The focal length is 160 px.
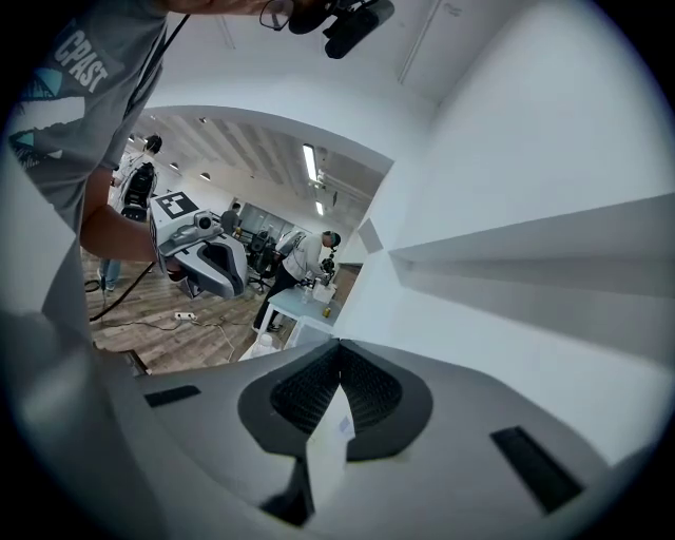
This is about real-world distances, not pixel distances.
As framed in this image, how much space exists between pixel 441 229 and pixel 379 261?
0.457 meters

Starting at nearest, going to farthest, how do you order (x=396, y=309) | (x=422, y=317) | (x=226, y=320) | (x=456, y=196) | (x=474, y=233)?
(x=474, y=233) → (x=456, y=196) → (x=422, y=317) → (x=396, y=309) → (x=226, y=320)

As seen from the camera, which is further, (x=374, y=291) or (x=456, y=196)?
(x=374, y=291)

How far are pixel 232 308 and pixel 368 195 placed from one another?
3.035 metres

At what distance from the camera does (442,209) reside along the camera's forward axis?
1.642 feet

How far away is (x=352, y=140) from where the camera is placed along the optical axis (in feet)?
3.106

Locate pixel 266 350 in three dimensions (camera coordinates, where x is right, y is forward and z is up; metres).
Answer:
(-0.259, 0.488, -0.288)

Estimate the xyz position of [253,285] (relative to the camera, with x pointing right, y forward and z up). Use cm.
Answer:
(-205.0, 346.9, -41.0)

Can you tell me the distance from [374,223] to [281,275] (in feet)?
4.677

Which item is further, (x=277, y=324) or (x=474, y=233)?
(x=277, y=324)

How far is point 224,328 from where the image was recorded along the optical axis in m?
1.628

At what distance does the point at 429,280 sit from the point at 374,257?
40.8 centimetres

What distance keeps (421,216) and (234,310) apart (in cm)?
259.8

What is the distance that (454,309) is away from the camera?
1.534 ft

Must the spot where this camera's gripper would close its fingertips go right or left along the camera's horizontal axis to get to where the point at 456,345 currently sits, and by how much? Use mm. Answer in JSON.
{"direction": "right", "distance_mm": 362}

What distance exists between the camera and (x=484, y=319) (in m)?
0.343

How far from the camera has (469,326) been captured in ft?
1.251

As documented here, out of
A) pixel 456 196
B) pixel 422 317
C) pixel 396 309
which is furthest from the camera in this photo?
pixel 396 309

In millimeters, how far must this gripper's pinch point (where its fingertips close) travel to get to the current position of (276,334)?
2449

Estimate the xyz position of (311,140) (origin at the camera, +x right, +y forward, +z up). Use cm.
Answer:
(-23.8, 109.4, 104.6)

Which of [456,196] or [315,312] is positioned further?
[315,312]

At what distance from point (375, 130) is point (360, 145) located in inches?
8.20

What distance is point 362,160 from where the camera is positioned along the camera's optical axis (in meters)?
1.122

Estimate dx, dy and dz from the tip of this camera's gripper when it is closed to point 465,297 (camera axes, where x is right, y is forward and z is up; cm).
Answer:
(41.7, 33.3, -4.6)

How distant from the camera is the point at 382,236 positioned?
2.910ft

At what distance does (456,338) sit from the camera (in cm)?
41.1

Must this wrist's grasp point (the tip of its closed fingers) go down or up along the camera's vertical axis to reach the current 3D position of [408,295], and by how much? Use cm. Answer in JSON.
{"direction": "down", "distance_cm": 9.2}
